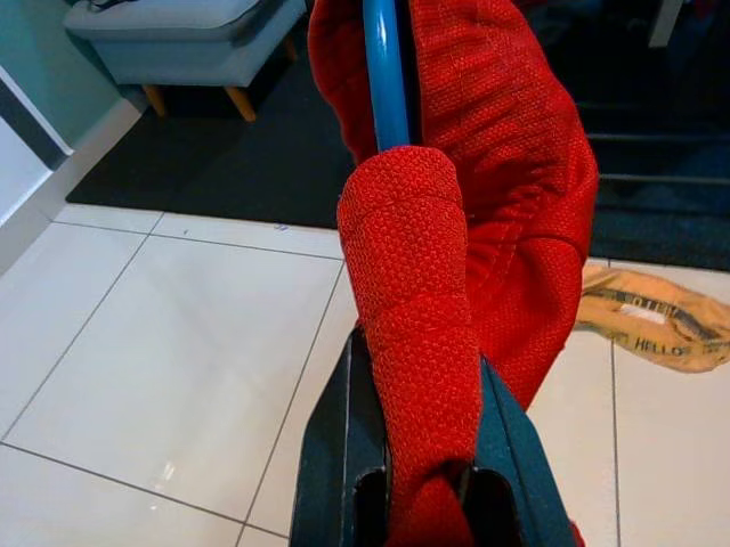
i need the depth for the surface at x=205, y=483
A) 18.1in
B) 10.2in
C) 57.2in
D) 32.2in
D)
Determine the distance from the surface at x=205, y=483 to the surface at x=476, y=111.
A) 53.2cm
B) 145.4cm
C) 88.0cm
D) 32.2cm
C)
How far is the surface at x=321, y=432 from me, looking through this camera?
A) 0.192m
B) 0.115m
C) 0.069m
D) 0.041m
C)
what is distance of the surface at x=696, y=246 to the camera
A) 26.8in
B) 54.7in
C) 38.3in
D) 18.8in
C)
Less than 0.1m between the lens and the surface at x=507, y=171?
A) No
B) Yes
A)
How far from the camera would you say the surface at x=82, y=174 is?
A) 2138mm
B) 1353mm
B)
